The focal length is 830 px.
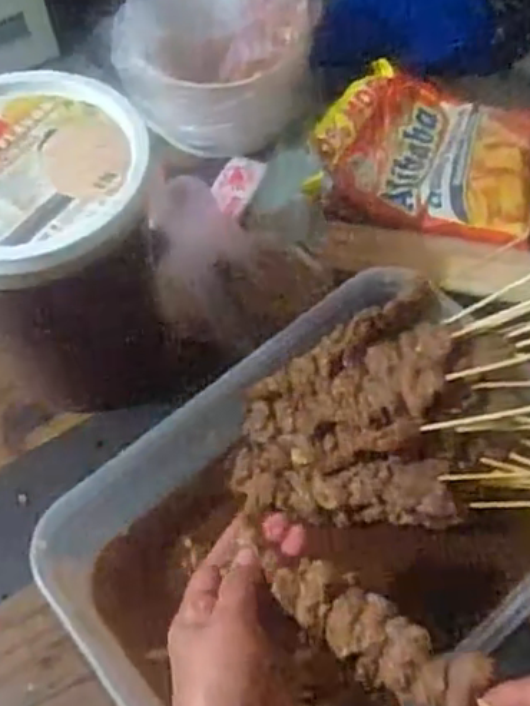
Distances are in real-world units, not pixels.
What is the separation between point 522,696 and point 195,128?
0.592 metres

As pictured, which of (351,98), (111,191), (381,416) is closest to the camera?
(111,191)

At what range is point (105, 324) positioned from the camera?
718 mm

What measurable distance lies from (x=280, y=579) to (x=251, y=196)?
0.441 m

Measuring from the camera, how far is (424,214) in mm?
769

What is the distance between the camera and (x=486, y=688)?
1.408ft

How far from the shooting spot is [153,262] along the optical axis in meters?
0.717

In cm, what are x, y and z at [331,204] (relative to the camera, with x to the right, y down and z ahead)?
(6.3, -14.2, 78.7)

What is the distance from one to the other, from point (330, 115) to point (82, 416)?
38.2 centimetres

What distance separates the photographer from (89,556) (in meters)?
0.588

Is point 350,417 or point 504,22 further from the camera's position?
point 504,22

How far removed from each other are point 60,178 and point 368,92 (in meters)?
0.396

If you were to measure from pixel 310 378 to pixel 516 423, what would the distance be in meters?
0.149

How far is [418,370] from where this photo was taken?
0.600 m

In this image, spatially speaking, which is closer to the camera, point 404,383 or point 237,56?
point 404,383

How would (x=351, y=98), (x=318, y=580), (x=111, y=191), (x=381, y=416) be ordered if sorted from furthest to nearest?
1. (x=351, y=98)
2. (x=381, y=416)
3. (x=111, y=191)
4. (x=318, y=580)

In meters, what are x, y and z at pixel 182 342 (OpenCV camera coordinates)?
(-0.071, -0.009, 0.719)

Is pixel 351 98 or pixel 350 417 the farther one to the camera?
pixel 351 98

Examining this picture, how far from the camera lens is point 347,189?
0.783m

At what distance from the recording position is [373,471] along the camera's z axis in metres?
0.604

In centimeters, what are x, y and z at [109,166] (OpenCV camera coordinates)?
(-10.3, -12.3, 53.8)

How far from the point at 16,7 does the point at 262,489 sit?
163.7 centimetres

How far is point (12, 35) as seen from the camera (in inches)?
74.84
